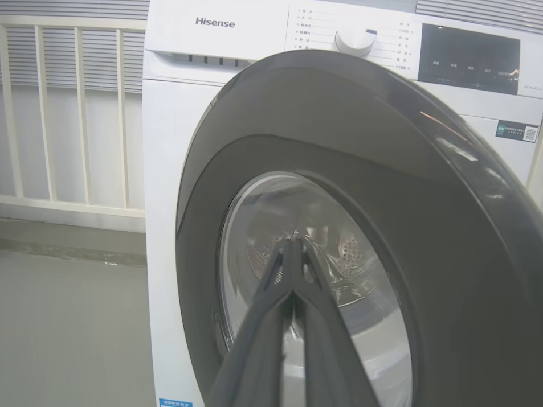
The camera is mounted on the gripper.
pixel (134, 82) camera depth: 112.0 centimeters
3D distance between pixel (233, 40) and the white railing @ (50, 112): 120.1 centimeters
